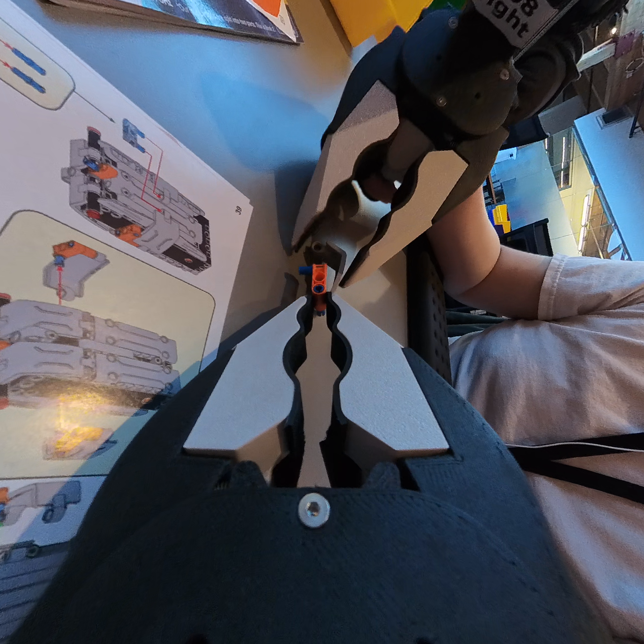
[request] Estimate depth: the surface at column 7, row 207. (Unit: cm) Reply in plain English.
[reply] The surface at column 7, row 207 sits about 7.0 centimeters away.
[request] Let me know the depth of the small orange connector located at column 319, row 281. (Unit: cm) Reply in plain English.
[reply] That's 14.3 centimeters.
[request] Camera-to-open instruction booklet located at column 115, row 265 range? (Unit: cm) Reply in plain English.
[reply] That's 8.7 centimeters.
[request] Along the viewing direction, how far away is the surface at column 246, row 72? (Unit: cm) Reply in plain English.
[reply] Estimated at 15.5 centimeters.
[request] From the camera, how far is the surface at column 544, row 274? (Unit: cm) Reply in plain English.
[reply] I'd say 35.7 centimeters.
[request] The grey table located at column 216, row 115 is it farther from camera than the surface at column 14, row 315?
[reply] yes
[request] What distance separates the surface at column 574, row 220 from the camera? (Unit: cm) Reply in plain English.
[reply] About 492.8 centimeters.
